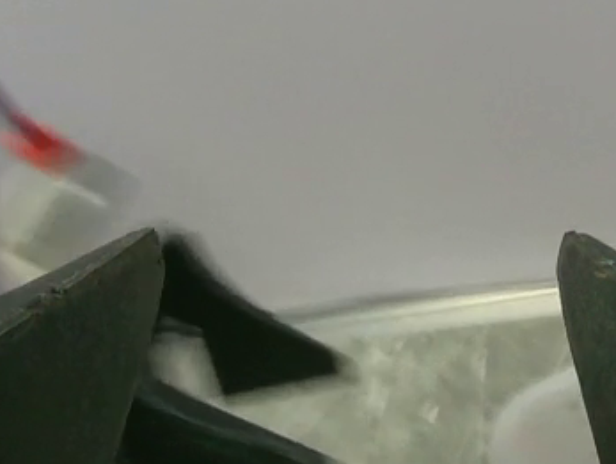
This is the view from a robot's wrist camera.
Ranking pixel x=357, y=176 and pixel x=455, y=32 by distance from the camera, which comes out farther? Pixel x=357, y=176 is further away.
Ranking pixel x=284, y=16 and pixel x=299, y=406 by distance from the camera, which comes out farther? Pixel x=299, y=406 is further away.
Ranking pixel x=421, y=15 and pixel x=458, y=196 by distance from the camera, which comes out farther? Pixel x=458, y=196 is further away.
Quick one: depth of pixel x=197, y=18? Somewhere near 53.3 cm.
